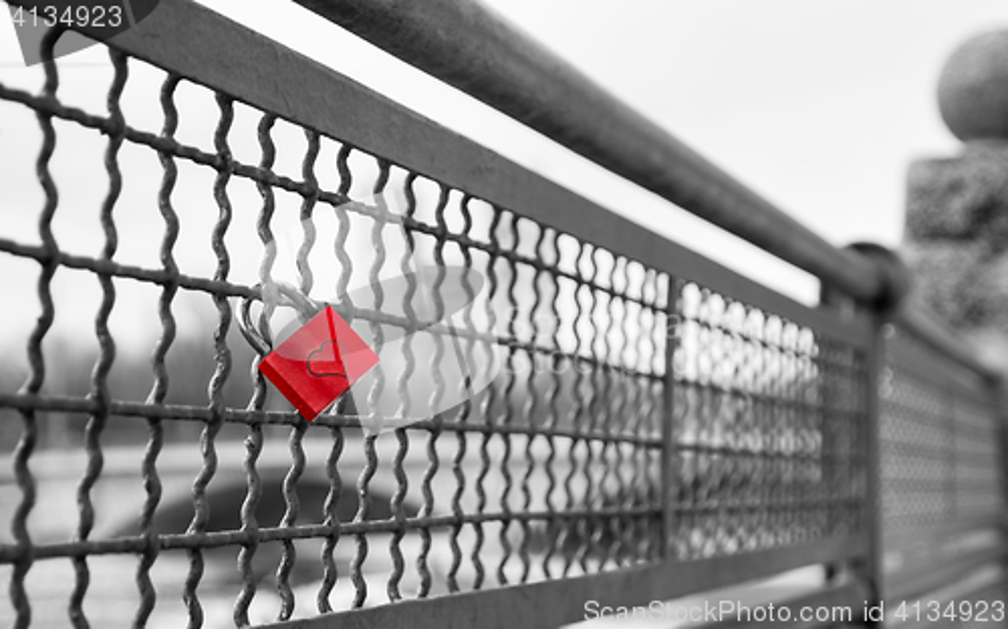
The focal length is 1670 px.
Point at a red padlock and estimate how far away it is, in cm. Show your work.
Position in the image: (319, 363)
Edge pixels: (279, 390), (357, 335)
Apparent span = √((357 - 279)² + (390 - 335)²) = 95 px
Physical span ≈ 5.2 cm
Distance = focal length × physical span / apparent span = 1670 × 5.2 / 95 = 91.4 cm
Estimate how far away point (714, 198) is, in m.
1.340
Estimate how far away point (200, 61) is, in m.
0.842
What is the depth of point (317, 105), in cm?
90.7
